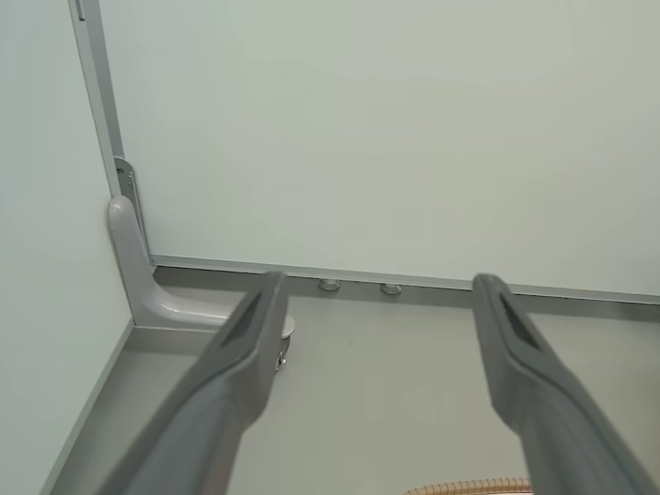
camera to pixel (163, 285) longer than camera to pixel (219, 107)?
=> Yep.
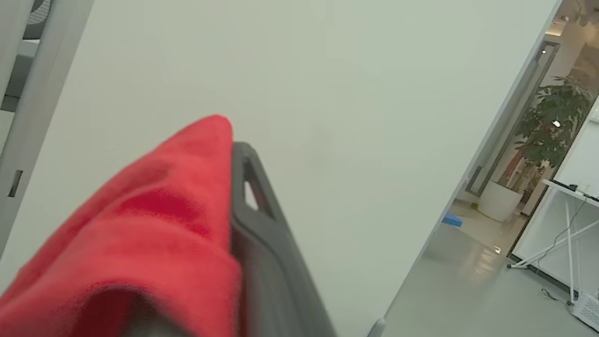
camera to pixel (472, 260) longer than camera to pixel (536, 3)?
=> Yep.
